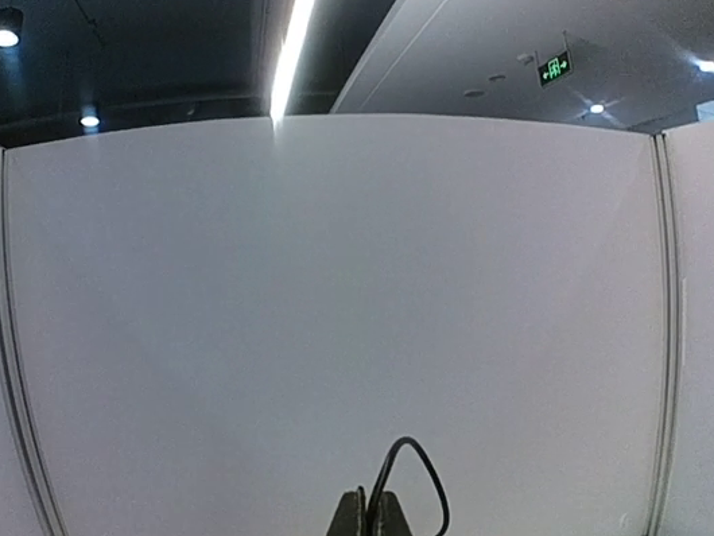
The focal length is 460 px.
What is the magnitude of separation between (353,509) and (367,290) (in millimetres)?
570

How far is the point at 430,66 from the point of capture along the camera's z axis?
2786 millimetres

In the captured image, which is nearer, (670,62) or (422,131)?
(422,131)

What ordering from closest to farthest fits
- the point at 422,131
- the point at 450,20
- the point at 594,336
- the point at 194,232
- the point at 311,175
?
the point at 194,232, the point at 311,175, the point at 422,131, the point at 594,336, the point at 450,20

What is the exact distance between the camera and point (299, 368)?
62.7 cm

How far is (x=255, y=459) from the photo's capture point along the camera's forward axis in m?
0.611

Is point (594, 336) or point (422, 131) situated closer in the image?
point (422, 131)

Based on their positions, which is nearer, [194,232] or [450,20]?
[194,232]

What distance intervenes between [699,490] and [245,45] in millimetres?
3659

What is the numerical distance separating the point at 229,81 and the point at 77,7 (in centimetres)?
156.4

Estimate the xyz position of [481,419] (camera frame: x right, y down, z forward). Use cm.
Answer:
(20.4, 24.8, 69.9)

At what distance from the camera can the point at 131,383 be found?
1.867ft

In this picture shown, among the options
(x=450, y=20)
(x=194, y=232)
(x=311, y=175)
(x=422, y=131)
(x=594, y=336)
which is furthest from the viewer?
(x=450, y=20)

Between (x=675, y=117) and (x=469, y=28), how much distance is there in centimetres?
233.8

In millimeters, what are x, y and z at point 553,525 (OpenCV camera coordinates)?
(388, 512, 746)

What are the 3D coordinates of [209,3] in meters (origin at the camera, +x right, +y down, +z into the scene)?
(-0.990, -1.766, 2.583)

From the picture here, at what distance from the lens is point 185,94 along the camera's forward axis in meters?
3.807

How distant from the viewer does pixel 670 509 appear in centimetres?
79.0

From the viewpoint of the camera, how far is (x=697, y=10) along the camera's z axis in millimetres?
1741

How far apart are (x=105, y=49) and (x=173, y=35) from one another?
573mm

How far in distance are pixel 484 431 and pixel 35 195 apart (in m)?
0.783

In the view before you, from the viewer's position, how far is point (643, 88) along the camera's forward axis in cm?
278.9

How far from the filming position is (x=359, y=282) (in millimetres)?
647
